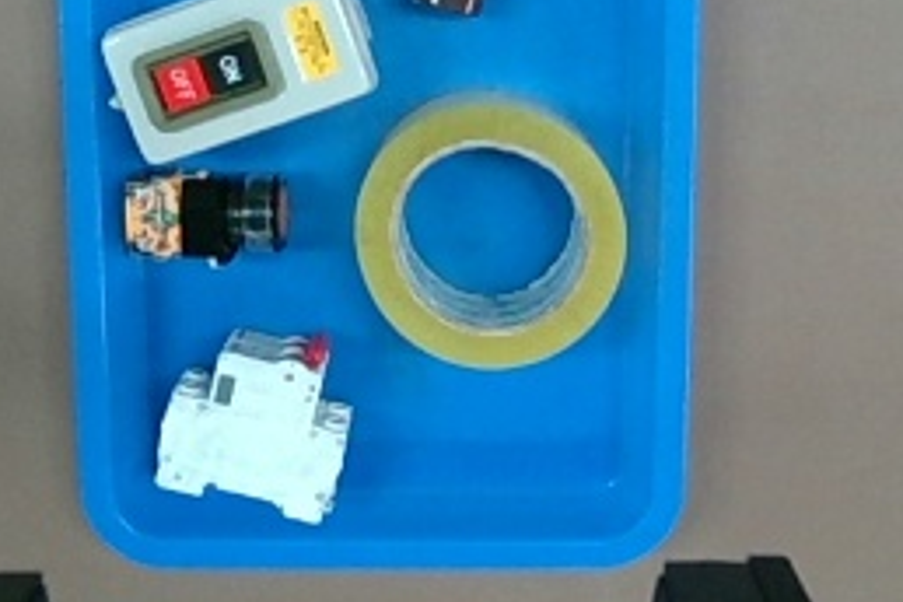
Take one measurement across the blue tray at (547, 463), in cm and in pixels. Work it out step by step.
Physical span ~ 26.2 cm
Opposite edges: (68, 182), (691, 182)
Span in the image = 691 - 68 = 623 px
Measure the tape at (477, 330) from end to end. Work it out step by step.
Physical span ~ 11.5 cm
Opposite edges: (491, 96), (491, 369)
Span in the image = 369 - 96 = 273 px
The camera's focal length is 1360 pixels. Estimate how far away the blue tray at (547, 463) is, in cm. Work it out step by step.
Distance from the camera = focal length * physical span / span in the image = 1360 * 26.2 / 623 = 57.2 cm
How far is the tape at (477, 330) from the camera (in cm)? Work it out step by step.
Distance from the camera = focal length * physical span / span in the image = 1360 * 11.5 / 273 = 57.3 cm
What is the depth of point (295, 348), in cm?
59.7
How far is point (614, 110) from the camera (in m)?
0.595
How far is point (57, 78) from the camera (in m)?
0.594
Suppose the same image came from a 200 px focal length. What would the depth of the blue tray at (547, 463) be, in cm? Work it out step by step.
Distance from the camera = focal length * physical span / span in the image = 200 * 26.2 / 623 = 8.4 cm
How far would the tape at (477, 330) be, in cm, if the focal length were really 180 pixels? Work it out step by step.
Distance from the camera = focal length * physical span / span in the image = 180 * 11.5 / 273 = 7.6 cm
